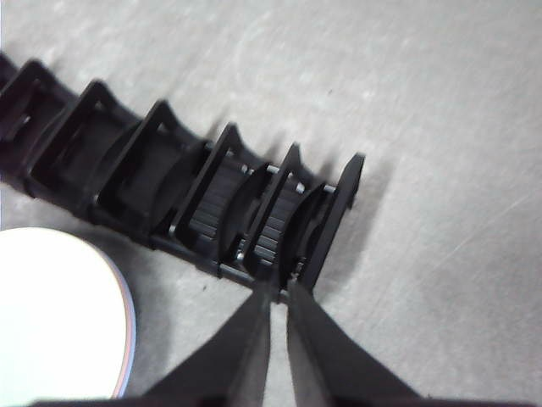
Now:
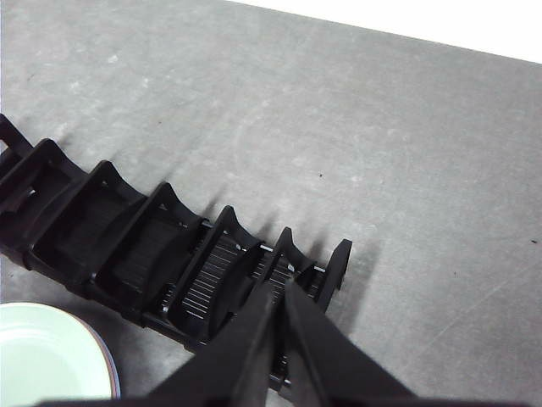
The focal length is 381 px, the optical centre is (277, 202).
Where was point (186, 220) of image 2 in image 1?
[189, 143]
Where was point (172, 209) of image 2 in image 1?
[172, 131]
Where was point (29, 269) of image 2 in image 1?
[33, 197]
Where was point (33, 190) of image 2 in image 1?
[28, 117]
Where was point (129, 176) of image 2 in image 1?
[125, 99]
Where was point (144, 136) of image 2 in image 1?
[138, 57]
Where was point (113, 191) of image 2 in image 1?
[109, 114]
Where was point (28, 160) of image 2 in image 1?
[14, 85]
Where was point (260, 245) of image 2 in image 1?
[267, 165]
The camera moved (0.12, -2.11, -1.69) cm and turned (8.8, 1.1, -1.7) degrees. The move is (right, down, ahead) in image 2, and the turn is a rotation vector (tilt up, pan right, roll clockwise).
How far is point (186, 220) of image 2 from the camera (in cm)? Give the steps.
Match in image 1: (189, 143)
Lens distortion: small
Corrected for the turn = (189, 143) rotated by (-8.8, -1.1, 1.7) degrees = (183, 199)
Parallax in y = 199 - 220 = -21 px
Pixels from centre = 199 - 202 = -3 px
Depth = (focal length × move down - pixels from centre × move ahead) / parallax = (381 × (-2.11) - (-3) × (-1.69)) / (-21) = (-803.91 - 5.07) / (-21) = -808.98 / (-21) = 38.5 cm
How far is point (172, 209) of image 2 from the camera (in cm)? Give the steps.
Match in image 1: (172, 131)
Lens distortion: small
Corrected for the turn = (172, 131) rotated by (-8.8, -1.1, 1.7) degrees = (167, 187)
Parallax in y = 187 - 209 = -22 px
Pixels from centre = 187 - 202 = -15 px
Depth = (focal length × move down - pixels from centre × move ahead) / parallax = (381 × (-2.11) - (-15) × (-1.69)) / (-22) = (-803.91 - 25.35) / (-22) = -829.26 / (-22) = 37.7 cm
